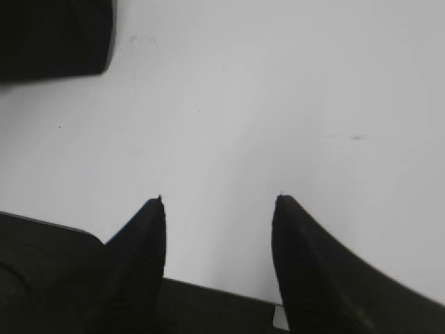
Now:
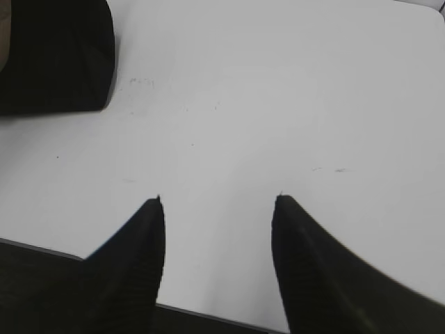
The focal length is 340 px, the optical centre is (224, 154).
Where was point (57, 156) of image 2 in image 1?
[59, 125]
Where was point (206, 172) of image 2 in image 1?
[212, 143]
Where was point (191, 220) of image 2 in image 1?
[196, 193]
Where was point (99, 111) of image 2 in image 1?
[100, 75]
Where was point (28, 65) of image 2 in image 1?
[19, 28]
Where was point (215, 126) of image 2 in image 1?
[221, 91]
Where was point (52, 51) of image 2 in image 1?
[42, 12]
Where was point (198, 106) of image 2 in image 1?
[204, 68]
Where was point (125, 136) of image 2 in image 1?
[127, 102]
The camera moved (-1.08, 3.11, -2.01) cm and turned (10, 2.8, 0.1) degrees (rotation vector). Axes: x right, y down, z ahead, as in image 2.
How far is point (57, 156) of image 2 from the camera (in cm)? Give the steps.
Match in image 1: (59, 125)
Lens distortion: small
Corrected for the turn = (59, 125) rotated by (-10, -2.8, -0.1) degrees = (38, 185)
Parallax in y = 185 - 156 = 29 px
Pixels from centre = 185 - 154 = 31 px
Depth = (focal length * move down - pixels from centre * move ahead) / parallax = (340 * 3.11 - 31 * (-2.01)) / 29 = (1057.4 - (-62.31)) / 29 = 1119.71 / 29 = 38.6 cm
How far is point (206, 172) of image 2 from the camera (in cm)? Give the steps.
Match in image 1: (212, 143)
Lens distortion: small
Corrected for the turn = (212, 143) rotated by (-10, -2.8, -0.1) degrees = (195, 203)
Parallax in y = 203 - 172 = 31 px
Pixels from centre = 203 - 154 = 49 px
Depth = (focal length * move down - pixels from centre * move ahead) / parallax = (340 * 3.11 - 49 * (-2.01)) / 31 = (1057.4 - (-98.49)) / 31 = 1155.89 / 31 = 37.3 cm
